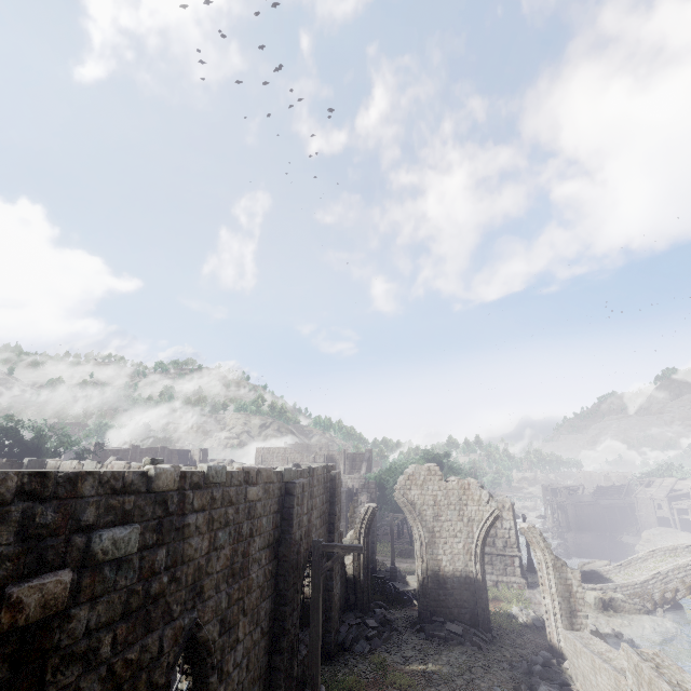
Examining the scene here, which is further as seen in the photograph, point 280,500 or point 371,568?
point 371,568

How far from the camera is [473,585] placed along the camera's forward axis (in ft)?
56.6

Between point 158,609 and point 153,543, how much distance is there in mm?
1093

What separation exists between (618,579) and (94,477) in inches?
1489

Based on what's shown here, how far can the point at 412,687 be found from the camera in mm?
11633

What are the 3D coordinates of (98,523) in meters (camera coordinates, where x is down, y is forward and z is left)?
(2.41, 4.69, 3.35)

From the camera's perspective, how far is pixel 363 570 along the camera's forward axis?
1838 cm

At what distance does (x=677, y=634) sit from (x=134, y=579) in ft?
106

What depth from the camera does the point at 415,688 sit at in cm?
1169

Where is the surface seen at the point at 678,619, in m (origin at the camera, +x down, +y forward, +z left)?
(19.09, 24.09, -23.23)

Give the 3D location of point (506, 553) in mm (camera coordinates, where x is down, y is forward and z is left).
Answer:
(15518, 25797, -12052)

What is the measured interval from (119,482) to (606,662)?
1373cm

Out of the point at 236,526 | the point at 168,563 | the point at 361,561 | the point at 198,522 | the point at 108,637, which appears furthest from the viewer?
the point at 361,561

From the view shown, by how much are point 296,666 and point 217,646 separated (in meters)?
4.93

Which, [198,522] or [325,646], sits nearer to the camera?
[198,522]

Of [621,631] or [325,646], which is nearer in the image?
[325,646]

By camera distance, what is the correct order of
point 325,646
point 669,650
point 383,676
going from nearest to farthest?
1. point 383,676
2. point 325,646
3. point 669,650

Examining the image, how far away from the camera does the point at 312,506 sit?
526 inches

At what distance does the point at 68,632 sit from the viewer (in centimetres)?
420

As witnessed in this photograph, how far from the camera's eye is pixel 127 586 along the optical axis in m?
5.04

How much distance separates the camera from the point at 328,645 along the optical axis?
13.8m

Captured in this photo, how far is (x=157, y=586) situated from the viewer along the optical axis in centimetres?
559

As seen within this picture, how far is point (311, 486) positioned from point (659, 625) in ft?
85.7
